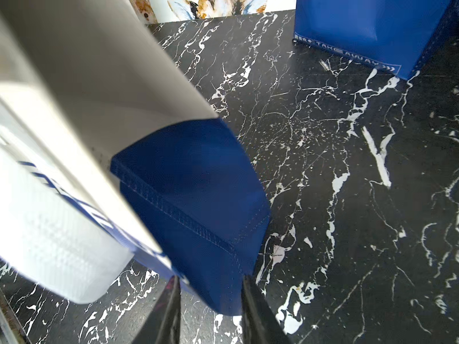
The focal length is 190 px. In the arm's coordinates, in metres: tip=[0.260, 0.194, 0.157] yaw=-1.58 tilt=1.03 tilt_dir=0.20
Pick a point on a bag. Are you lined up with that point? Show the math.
Bag: pixel (389, 35)
Going straight down, the gripper lands at: (255, 290)
Gap right in the image ≈ 0.201 m
Gap up in the image ≈ 0.259 m
Image right, in the arm's axes = (cos(yaw), sin(yaw)) = (cos(-1.58), sin(-1.58)) = (-0.009, -1.000)
Image up, in the arm's axes = (-sin(yaw), cos(yaw)) = (1.000, -0.009)
Move = gap right × image right + gap up × image up = 0.201 × (-0.009, -1.000) + 0.259 × (1.000, -0.009) = (0.257, -0.203) m
Target = tip + move = (0.260, 0.194) + (0.257, -0.203) = (0.517, -0.009) m
Distance to move = √(0.257² + (-0.203)²) = 0.328 m
Lined up (within 0.02 m)? 0.328 ≥ 0.02, so no
